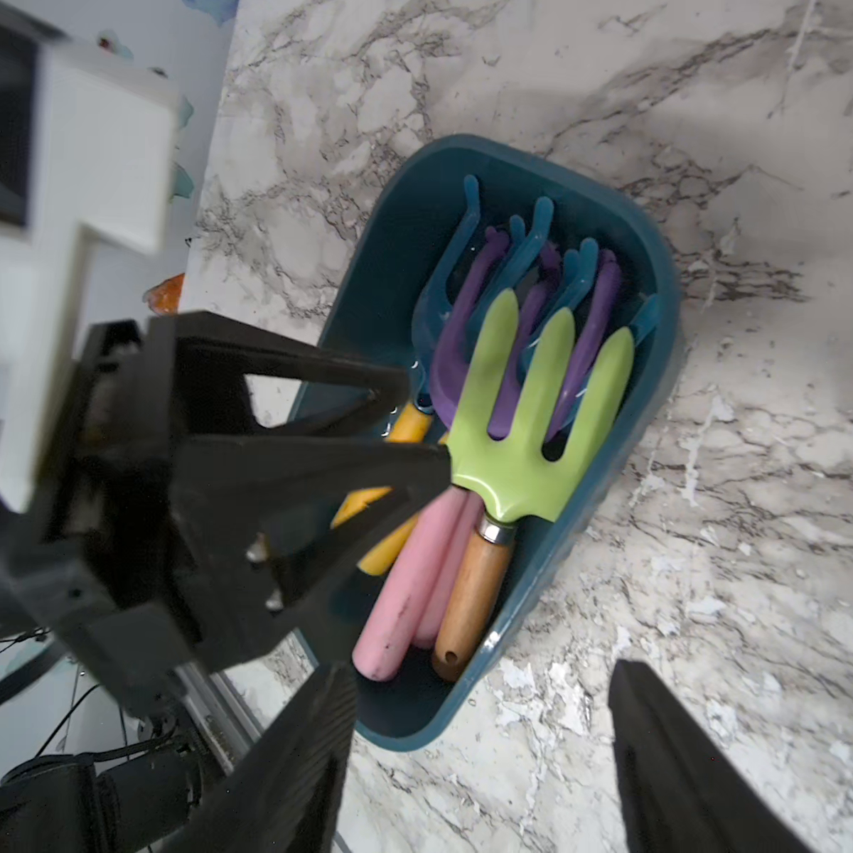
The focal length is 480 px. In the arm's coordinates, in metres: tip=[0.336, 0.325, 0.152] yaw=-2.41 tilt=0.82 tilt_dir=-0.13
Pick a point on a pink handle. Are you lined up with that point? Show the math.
Pink handle: pixel (380, 650)
Spot straight below the gripper: (655, 582)
Offset right in the picture ~ -0.121 m
Offset up in the picture ~ -0.038 m
Picture right, in the arm's axes = (cos(yaw), sin(yaw)) = (cos(-2.41), sin(-2.41)) = (-0.744, -0.668)
Picture up, in the arm's axes = (-sin(yaw), cos(yaw)) = (0.668, -0.744)
Move = offset right * picture right + offset up * picture up = -0.121 * (-0.744, -0.668) + (-0.038) * (0.668, -0.744) = (0.065, 0.109) m
New position = tip + move = (0.336, 0.325) + (0.065, 0.109) = (0.401, 0.434) m
Distance to move = sqrt(0.065**2 + 0.109**2) = 0.127 m
Lined up (within 0.02 m)? 0.127 >= 0.02, so no
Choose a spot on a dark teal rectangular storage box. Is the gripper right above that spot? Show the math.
Dark teal rectangular storage box: pixel (409, 709)
Spot straight below the gripper: (655, 582)
Offset right in the picture ~ -0.104 m
Offset up in the picture ~ -0.060 m
Picture right, in the arm's axes = (cos(yaw), sin(yaw)) = (cos(-2.41), sin(-2.41)) = (-0.744, -0.668)
Picture up, in the arm's axes = (-sin(yaw), cos(yaw)) = (0.668, -0.744)
Move = offset right * picture right + offset up * picture up = -0.104 * (-0.744, -0.668) + (-0.060) * (0.668, -0.744) = (0.037, 0.114) m
New position = tip + move = (0.336, 0.325) + (0.037, 0.114) = (0.373, 0.439) m
Distance to move = sqrt(0.037**2 + 0.114**2) = 0.120 m
Lined up (within 0.02 m)? 0.120 >= 0.02, so no
